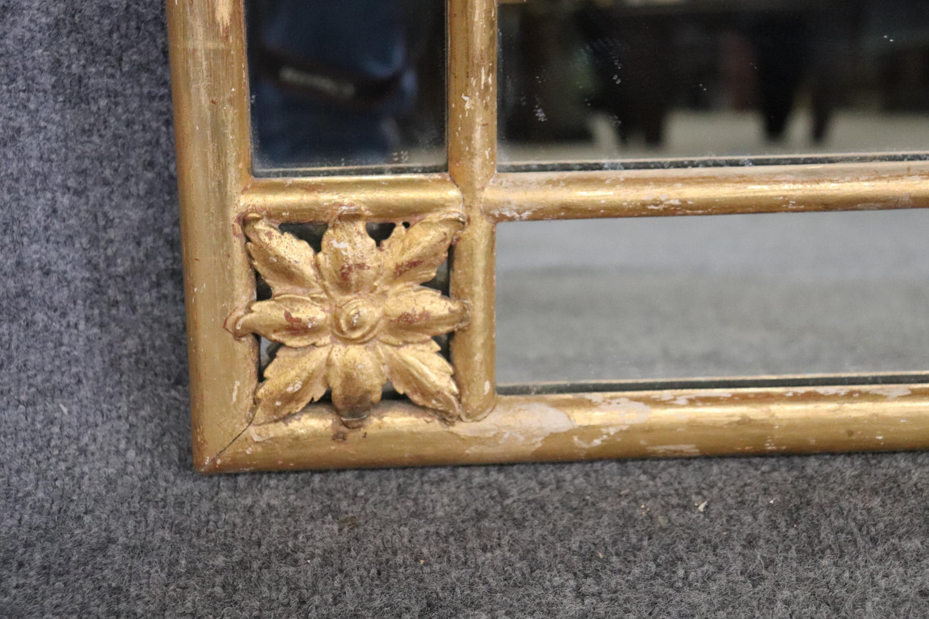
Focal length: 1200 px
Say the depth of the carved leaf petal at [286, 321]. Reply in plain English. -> Somewhere near 52.4 centimeters.
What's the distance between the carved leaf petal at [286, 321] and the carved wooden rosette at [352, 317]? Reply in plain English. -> That's roughly 2.9 centimeters.
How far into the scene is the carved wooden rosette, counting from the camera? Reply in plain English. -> Its depth is about 52.5 centimeters.
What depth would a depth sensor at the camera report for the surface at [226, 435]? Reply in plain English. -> It's 53.8 centimeters away.
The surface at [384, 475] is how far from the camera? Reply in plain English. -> I'd say 55.7 centimeters.
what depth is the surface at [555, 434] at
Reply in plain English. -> It's about 54.8 centimeters away.
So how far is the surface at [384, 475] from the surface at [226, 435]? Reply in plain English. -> Estimated: 7.5 centimeters.
